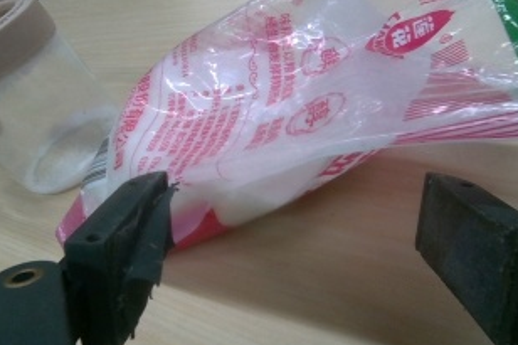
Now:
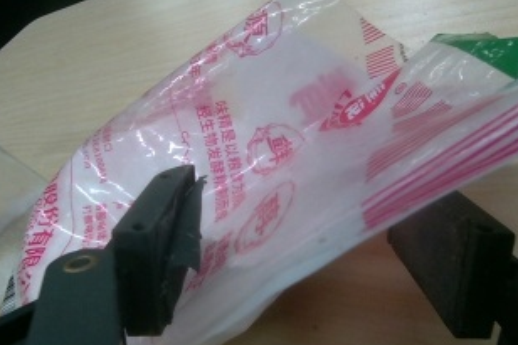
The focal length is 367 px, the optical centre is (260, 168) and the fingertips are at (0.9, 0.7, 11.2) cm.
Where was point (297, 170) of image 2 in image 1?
[339, 80]
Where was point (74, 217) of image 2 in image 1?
[161, 101]
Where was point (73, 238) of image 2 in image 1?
[159, 113]
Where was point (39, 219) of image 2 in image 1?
[133, 101]
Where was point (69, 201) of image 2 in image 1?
[159, 88]
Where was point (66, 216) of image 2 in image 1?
[154, 100]
